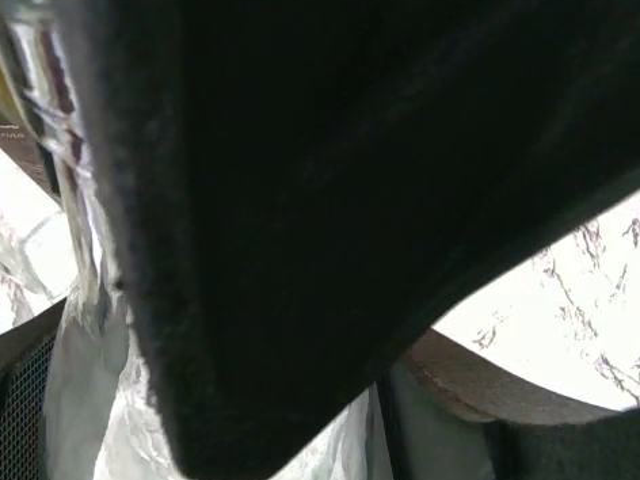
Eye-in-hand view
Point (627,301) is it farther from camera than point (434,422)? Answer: yes
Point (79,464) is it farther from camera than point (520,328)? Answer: no
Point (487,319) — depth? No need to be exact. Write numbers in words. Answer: thirty-one centimetres
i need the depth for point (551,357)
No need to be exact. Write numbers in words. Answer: thirty centimetres
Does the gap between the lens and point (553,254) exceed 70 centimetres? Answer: no
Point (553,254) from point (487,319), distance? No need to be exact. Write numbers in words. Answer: five centimetres
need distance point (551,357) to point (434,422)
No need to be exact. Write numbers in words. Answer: twenty-four centimetres
